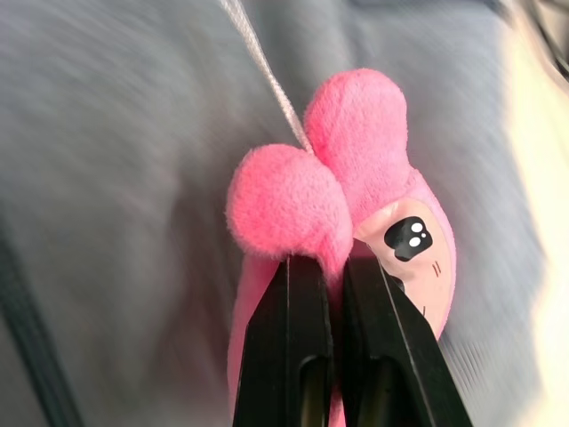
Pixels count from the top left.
Distance between the pink plush toy at (356,205) and the surface at (299,237) please
-> 26 millimeters.
Distance between the surface at (404,173) and the surface at (434,350) please
A. 32 millimeters
B. 55 millimeters
-> B. 55 millimeters
Distance between the surface at (403,159) and the surface at (312,225) please
A. 42 millimeters
B. 173 millimeters
C. 350 millimeters
D. 86 millimeters
-> A. 42 millimeters
Distance between the surface at (314,196) and the surface at (377,215) please
A. 34 millimeters
B. 68 millimeters
-> A. 34 millimeters
How far back from the lens is the pink plush toy at (356,205)?
A. 94 millimeters
B. 206 millimeters
C. 453 millimeters
-> A. 94 millimeters
How far is the surface at (299,237) from where the picture was taken?
A. 150 millimeters
B. 75 millimeters
-> B. 75 millimeters
Tell me which of the surface at (403,159) and the surface at (434,350) is more distant from the lens.
A. the surface at (403,159)
B. the surface at (434,350)
-> A. the surface at (403,159)
